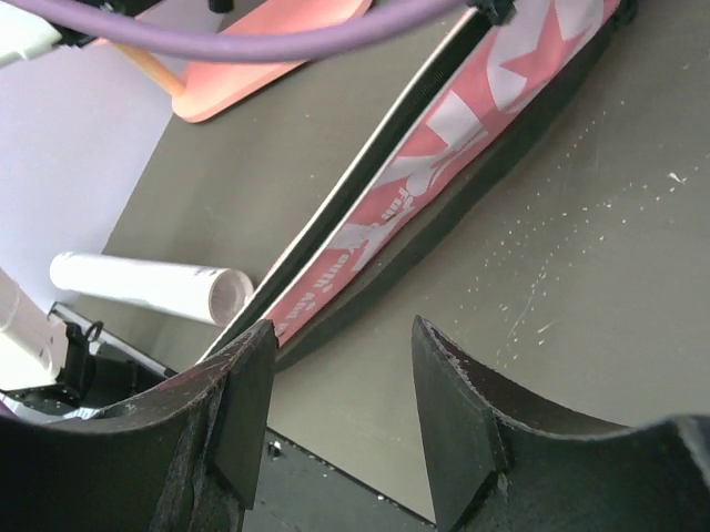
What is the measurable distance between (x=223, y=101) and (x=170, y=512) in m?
0.702

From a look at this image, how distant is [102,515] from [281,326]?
12.67 inches

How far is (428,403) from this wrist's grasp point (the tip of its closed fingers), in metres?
0.043

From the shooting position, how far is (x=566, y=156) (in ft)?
1.258

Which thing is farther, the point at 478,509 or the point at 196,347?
the point at 196,347

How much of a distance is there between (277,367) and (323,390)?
65 mm

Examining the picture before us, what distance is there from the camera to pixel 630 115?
0.368 m

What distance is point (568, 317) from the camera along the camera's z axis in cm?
33.5

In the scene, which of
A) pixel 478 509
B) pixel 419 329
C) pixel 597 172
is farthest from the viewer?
pixel 597 172

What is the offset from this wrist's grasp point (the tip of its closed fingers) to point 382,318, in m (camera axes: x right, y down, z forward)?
(0.030, 0.027, 0.268)

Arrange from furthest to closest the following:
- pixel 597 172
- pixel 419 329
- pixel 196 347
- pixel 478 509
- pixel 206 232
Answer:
pixel 206 232, pixel 196 347, pixel 597 172, pixel 419 329, pixel 478 509

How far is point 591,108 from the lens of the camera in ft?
1.275

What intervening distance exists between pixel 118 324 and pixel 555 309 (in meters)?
0.589

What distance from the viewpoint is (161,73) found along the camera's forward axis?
28.05 inches

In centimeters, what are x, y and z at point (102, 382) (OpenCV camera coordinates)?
(-30.0, 13.5, 51.2)

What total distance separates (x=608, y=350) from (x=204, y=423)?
32.0cm

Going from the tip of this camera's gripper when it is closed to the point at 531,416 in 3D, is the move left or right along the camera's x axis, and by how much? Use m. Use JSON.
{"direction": "right", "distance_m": 0.033}

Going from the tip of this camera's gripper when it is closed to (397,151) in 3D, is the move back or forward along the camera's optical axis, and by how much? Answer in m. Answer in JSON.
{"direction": "forward", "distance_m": 0.144}

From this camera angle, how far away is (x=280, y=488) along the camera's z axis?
1.322ft

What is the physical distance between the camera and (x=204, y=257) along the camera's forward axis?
1.940ft

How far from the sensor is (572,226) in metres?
0.359

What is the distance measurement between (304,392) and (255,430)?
32.5 cm

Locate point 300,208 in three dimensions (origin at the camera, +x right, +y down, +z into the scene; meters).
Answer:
(-0.067, -0.074, 0.532)

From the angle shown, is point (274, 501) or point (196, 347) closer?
point (274, 501)

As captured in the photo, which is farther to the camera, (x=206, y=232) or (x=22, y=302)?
(x=206, y=232)

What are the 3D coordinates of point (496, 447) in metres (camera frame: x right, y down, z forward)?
(0.021, 0.027, 0.065)

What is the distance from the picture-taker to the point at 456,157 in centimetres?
33.5
